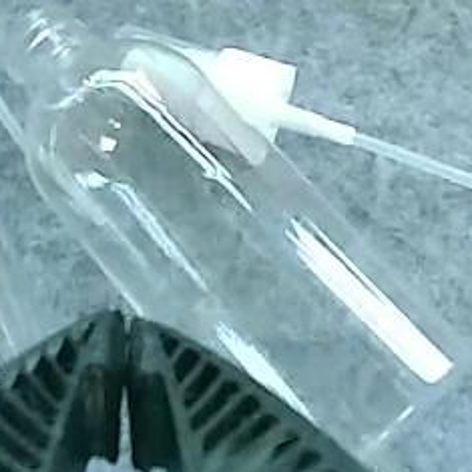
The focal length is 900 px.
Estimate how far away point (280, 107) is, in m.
0.199
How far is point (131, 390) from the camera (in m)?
0.119
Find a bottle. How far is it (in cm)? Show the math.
Location: (211, 231)
Opposite edges: (27, 46), (398, 425)
Span in the image = sqrt((398 - 27)**2 + (425 - 46)**2) = 530 px
Actual span ~ 12.0 cm
Depth = focal length * actual span / span in the image = 900 * 12.0 / 530 = 20.4 cm
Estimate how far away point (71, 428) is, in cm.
10.6
